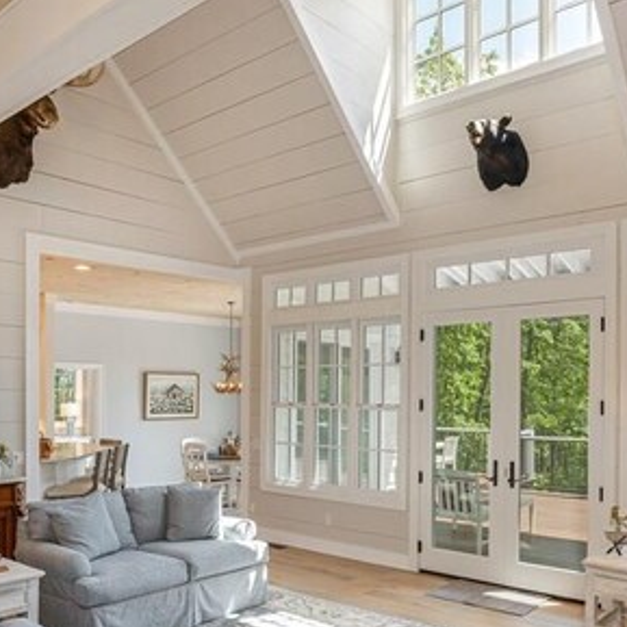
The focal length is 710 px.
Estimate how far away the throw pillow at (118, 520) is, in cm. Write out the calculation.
Edges: (111, 490), (128, 548)
Physical size ≈ 40.7 cm
Apparent size = √((128 − 111)² + (548 − 490)²) = 60 px
Depth = focal length × physical size / apparent size = 710 × 40.7 / 60 = 481.6 cm
